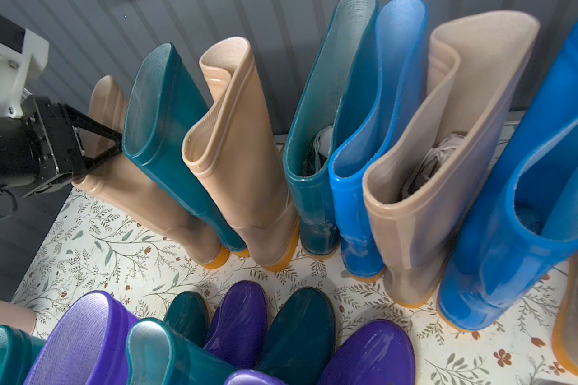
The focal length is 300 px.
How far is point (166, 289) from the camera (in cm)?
53.9
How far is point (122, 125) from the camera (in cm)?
35.3
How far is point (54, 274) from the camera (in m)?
0.66
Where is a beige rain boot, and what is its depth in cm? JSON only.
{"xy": [232, 157], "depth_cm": 28.4}
